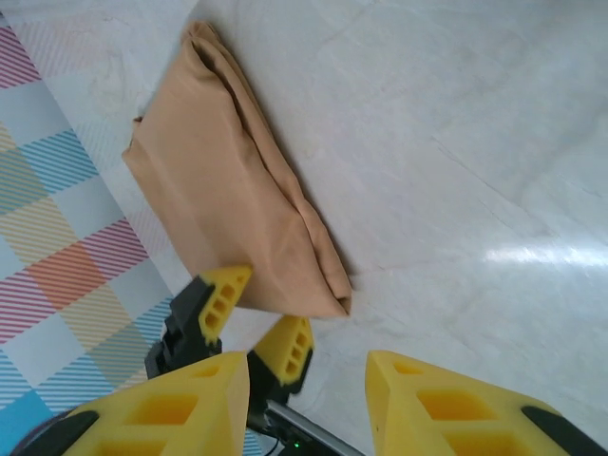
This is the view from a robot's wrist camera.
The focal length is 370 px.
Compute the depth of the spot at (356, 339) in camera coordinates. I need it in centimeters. 29.0
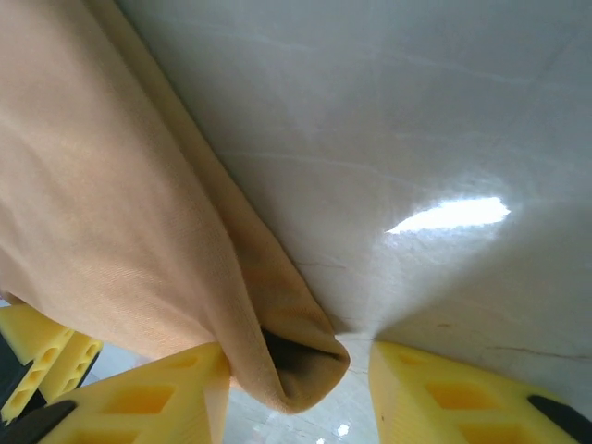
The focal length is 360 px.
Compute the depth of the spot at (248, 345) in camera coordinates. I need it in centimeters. 8.0
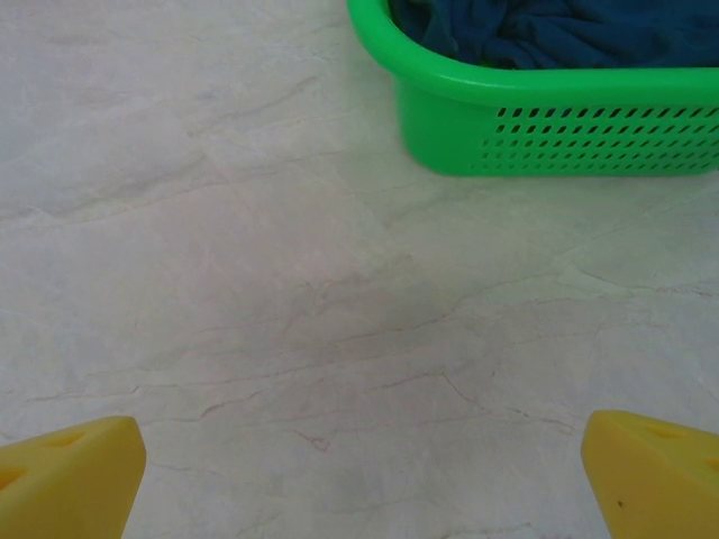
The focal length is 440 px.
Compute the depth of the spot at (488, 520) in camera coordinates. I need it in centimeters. 18.0
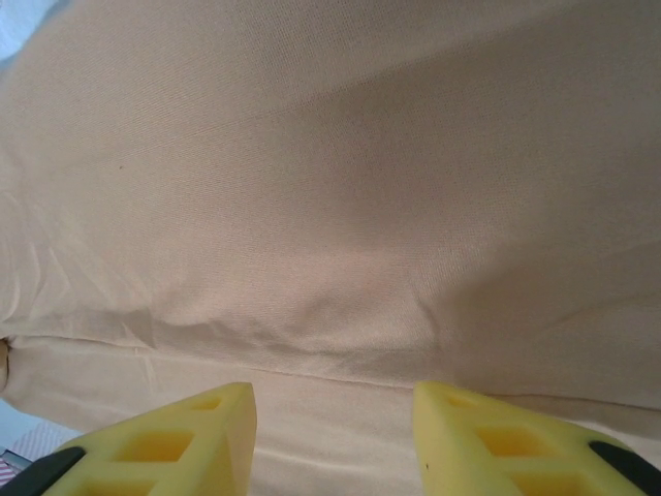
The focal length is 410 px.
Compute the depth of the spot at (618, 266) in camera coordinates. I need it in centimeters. 7.9
